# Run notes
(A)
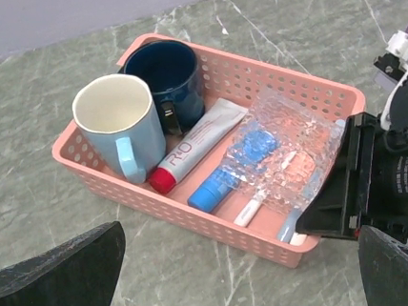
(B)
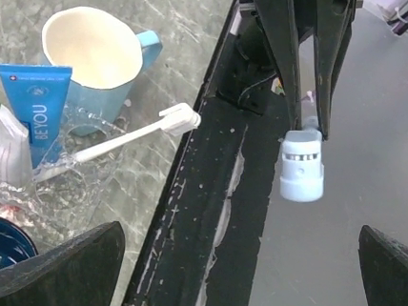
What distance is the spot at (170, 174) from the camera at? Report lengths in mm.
488
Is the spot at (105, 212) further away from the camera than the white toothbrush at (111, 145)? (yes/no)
Yes.
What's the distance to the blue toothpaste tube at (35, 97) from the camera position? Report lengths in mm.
321
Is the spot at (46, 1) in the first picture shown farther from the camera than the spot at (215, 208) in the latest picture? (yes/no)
Yes.
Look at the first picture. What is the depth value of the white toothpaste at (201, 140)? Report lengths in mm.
515
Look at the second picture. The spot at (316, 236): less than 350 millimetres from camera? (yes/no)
No.
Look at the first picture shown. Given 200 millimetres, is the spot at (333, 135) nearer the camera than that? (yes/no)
No.
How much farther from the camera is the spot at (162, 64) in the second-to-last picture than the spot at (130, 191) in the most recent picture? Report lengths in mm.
79
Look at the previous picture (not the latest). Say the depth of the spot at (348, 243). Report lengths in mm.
444
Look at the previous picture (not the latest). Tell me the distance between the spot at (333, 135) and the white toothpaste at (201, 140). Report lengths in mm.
161
